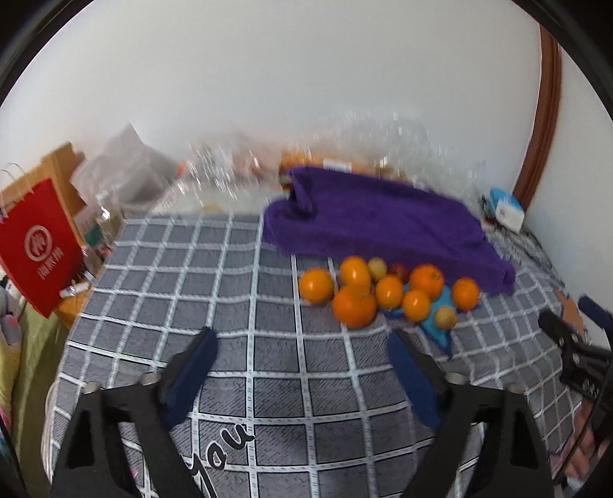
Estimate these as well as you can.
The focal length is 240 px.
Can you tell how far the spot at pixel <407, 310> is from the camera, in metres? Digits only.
0.217
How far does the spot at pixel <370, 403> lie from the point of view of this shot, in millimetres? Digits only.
158
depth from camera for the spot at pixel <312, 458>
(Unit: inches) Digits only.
5.0
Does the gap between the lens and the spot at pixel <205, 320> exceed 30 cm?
Nope.
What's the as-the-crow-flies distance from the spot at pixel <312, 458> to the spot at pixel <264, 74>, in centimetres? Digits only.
61.4
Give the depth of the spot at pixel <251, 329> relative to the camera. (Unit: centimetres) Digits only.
20.0
